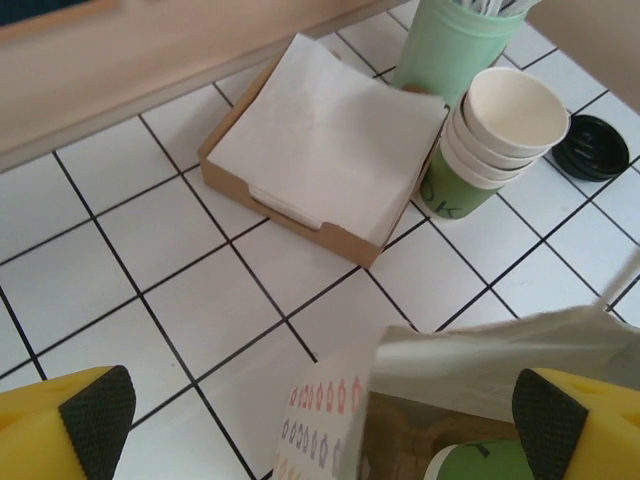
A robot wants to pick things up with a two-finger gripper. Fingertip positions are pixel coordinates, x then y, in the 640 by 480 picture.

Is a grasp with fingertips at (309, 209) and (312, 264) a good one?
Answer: No

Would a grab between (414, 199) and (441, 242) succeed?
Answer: No

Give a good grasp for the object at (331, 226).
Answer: [[362, 215], [400, 265]]

